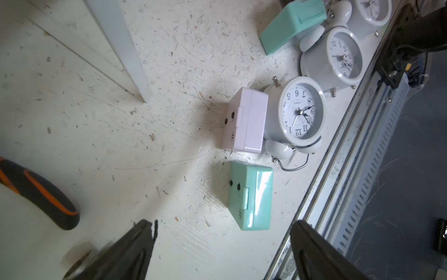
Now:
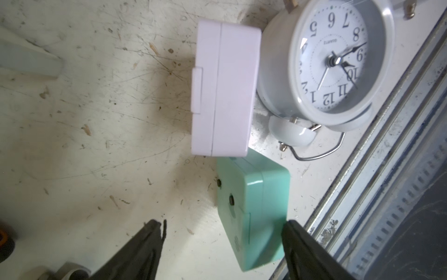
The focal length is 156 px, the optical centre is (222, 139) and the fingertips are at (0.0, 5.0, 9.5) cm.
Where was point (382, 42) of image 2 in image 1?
[321, 105]
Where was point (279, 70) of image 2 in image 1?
[272, 114]
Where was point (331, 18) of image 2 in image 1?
[296, 92]
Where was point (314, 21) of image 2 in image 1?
[288, 92]
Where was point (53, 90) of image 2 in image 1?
[139, 110]
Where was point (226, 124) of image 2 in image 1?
[251, 134]
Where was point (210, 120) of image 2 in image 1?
[244, 132]
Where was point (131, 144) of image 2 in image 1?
[178, 150]
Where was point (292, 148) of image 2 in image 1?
[279, 161]
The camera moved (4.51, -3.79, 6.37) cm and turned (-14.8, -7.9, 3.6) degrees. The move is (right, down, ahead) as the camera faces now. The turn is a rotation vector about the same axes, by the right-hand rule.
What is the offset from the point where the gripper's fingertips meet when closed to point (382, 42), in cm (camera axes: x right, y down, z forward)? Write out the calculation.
Match in image 1: (321, 105)
Lens distortion: small, but non-square pixels can throw off triangulation
Depth ≈ 10.3 cm
Right of the camera ≈ 10.6 cm
Down from the camera ≈ -6.0 cm
Offset = (right, down, depth) − fingertips = (10.6, -6.0, 10.3) − (0.0, 5.0, 9.5) = (10.6, -11.0, 0.8) cm
Would closing now pinch that exact spot? no
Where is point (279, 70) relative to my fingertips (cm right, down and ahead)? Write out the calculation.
Match in image 1: (272, 114)
Lens distortion: small
Corrected for the turn = (272, 114) rotated by (14.8, 7.9, -3.6) degrees = (299, 62)
Disparity in x = 299 − 279 = 20 px
Pixels from centre = 299 − 222 = 77 px
Depth = (focal length × move right − pixels from centre × move ahead) ÷ disparity = (156 × 4.51 − 77 × 6.37) ÷ 20 = (703.56 − 490.49) ÷ 20 = 213.07 ÷ 20 = 10.7 cm
Right of the camera ≈ 3.9 cm
Down from the camera ≈ -4.4 cm
Offset = (right, down, depth) − fingertips = (3.9, -4.4, 10.7) − (0.0, 5.0, 9.5) = (3.9, -9.4, 1.2) cm
Would closing now pinch that exact spot? no
